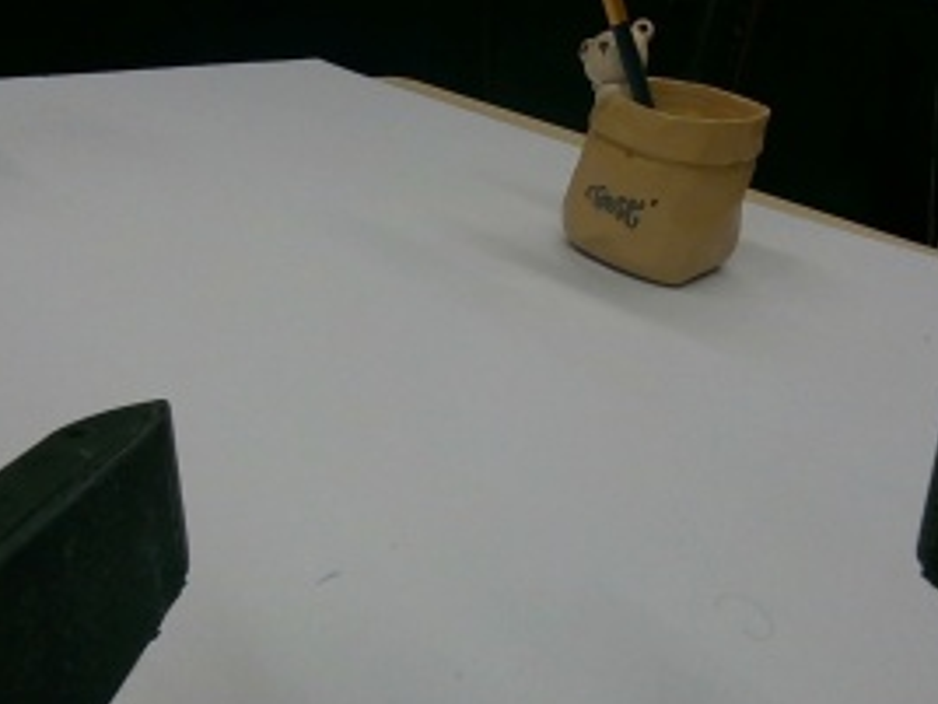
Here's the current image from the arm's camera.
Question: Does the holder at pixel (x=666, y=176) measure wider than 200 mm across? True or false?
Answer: False.

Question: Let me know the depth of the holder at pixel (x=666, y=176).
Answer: It's roughly 32.6 cm from the lens.

